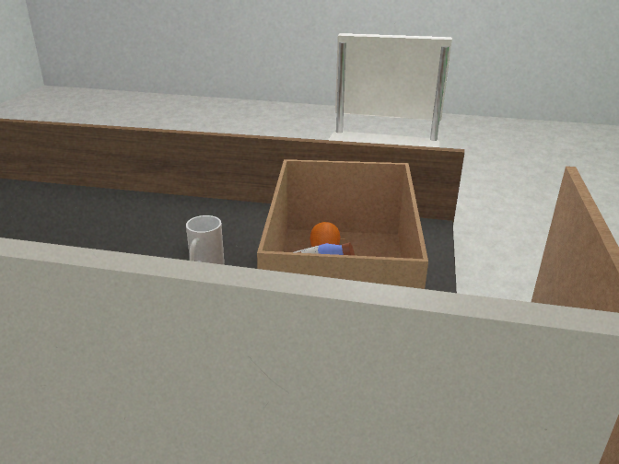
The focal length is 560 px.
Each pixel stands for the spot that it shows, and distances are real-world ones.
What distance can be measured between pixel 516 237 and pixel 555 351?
7.749 ft

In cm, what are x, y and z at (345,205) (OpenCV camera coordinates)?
(7.9, -5.7, 124.2)

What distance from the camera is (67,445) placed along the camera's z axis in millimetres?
433

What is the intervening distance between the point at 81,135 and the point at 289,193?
65.9cm

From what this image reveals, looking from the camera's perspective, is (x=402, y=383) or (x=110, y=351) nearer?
(x=402, y=383)

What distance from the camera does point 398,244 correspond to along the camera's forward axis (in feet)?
4.03

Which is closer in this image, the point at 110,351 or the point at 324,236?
the point at 110,351

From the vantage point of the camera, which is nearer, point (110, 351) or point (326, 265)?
point (110, 351)

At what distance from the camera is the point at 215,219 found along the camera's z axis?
3.733 ft

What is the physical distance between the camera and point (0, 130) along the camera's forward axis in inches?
60.67

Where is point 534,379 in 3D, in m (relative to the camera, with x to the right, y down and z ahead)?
(0.121, 0.080, 0.315)

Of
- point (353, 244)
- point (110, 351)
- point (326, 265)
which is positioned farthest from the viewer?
point (353, 244)

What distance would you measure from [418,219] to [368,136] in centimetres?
138.9

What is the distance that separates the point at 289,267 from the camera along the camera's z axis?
0.88 meters

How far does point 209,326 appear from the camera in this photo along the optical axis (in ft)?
1.12

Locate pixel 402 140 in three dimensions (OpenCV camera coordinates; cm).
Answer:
(36.7, -36.5, 227.9)

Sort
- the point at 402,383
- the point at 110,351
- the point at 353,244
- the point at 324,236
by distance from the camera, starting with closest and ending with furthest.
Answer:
the point at 402,383, the point at 110,351, the point at 324,236, the point at 353,244

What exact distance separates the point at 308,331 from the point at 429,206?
113.0 cm

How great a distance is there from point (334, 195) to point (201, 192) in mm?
451

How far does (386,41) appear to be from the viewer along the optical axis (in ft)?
7.04

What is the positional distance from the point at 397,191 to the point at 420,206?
8.66 inches

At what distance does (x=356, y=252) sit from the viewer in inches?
47.16

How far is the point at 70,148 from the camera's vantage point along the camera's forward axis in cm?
152.7
